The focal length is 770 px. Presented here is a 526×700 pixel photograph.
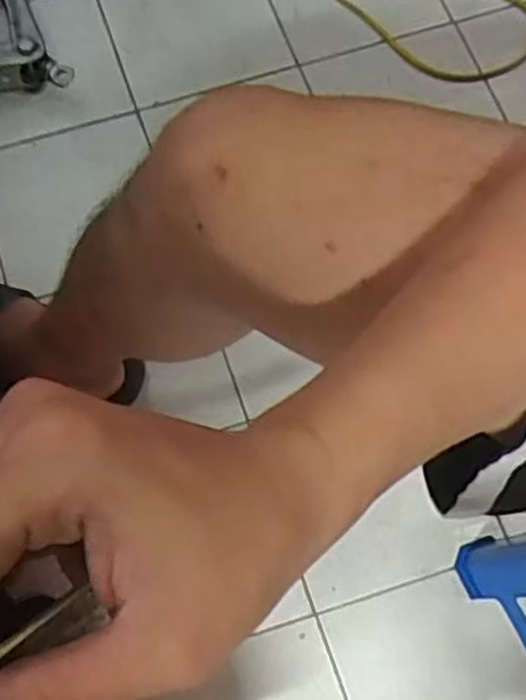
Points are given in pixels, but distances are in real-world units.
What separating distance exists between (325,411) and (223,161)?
129 millimetres

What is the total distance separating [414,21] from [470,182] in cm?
72.3

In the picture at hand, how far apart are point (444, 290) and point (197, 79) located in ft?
2.464

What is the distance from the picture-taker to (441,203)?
1.036 ft

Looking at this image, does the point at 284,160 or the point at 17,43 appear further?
the point at 17,43

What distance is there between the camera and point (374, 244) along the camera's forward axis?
0.311 metres

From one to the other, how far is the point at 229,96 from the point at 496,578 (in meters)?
0.507

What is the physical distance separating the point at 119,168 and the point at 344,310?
0.625 m

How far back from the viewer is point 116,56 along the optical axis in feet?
2.976

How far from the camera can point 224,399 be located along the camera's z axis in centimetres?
78.2

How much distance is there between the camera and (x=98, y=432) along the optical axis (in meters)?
0.180

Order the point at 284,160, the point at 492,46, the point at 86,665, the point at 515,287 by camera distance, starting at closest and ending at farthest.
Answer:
1. the point at 86,665
2. the point at 515,287
3. the point at 284,160
4. the point at 492,46

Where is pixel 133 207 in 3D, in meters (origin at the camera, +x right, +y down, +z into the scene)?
(-0.064, -0.069, 0.379)

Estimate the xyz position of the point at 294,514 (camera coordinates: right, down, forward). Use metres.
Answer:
(0.008, 0.044, 0.203)

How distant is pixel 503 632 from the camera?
0.711m

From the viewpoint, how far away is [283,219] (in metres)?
0.309

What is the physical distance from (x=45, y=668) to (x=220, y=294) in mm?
204

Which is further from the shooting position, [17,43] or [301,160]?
[17,43]

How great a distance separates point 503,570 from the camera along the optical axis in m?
0.655

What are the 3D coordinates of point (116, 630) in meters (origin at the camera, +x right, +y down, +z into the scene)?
(-0.035, 0.068, 0.179)

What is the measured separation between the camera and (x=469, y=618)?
717mm

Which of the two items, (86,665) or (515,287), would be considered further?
(515,287)

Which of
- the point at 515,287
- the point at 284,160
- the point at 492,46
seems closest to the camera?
the point at 515,287
